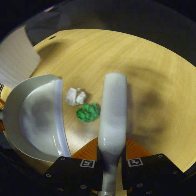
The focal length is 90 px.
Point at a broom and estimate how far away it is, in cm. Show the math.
Pixel: (112, 108)
Endpoints: (98, 133), (126, 135)
Size in the image = √((126 − 98)² + (135 − 133)²) = 28 px
Real size ≈ 3.3 cm
Distance = focal length × real size ÷ size in the image = 90 × 3.3 ÷ 28 = 10.6 cm
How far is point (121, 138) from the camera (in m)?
0.097
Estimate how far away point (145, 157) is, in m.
0.066
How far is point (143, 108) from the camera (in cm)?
15.1
